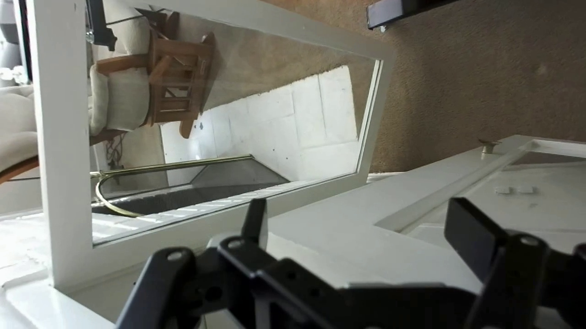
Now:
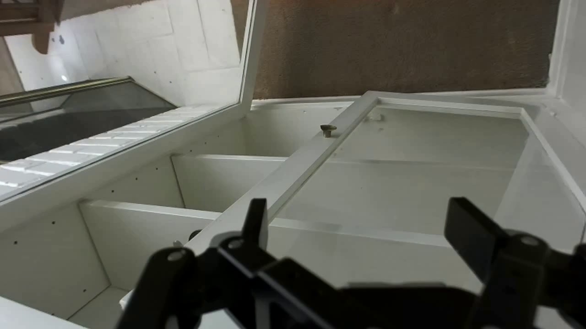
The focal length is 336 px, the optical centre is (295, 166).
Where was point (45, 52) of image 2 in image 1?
[187, 137]
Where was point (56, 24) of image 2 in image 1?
[199, 114]
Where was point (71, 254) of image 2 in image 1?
hidden
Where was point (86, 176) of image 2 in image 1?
[209, 225]
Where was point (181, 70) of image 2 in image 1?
[297, 147]
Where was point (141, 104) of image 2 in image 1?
[257, 180]
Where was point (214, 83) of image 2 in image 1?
[329, 158]
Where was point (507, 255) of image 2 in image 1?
on the gripper
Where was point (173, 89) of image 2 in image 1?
[288, 165]
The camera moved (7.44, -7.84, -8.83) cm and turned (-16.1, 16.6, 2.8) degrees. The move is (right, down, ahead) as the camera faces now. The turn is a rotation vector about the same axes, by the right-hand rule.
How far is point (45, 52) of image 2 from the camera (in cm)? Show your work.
Match in image 1: (187, 137)
Lens distortion: small
With the camera's turn undone = (187, 137) rotated by (16.1, -16.6, -2.8) degrees = (46, 32)
Parallax in y = 32 − 52 = -20 px
Pixels from centre = 32 − 166 = -134 px
Depth = (focal length × move down − pixels from centre × move ahead) ÷ parallax = (336 × (-7.84) − (-134) × (-8.83)) ÷ (-20) = (-2634.24 − 1183.22) ÷ (-20) = -3817.46 ÷ (-20) = 190.9 cm
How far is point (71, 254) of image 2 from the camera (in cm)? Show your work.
Match in image 1: hidden, so can't triangulate
Estimated depth ≈ 78.7 cm
